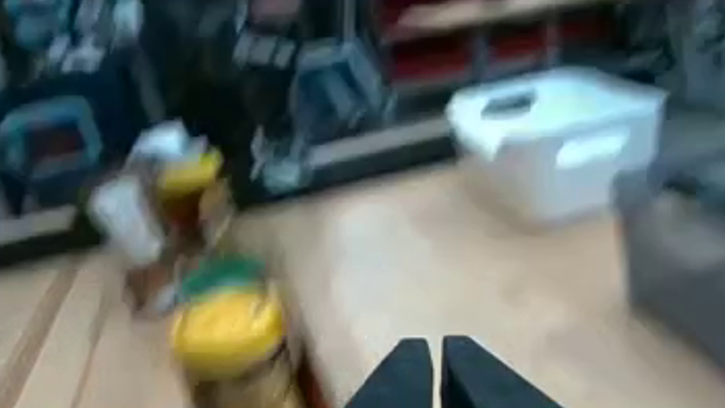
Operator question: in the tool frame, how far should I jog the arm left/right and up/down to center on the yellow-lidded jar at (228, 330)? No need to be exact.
left 7 cm; down 7 cm
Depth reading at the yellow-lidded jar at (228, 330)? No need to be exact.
27 cm
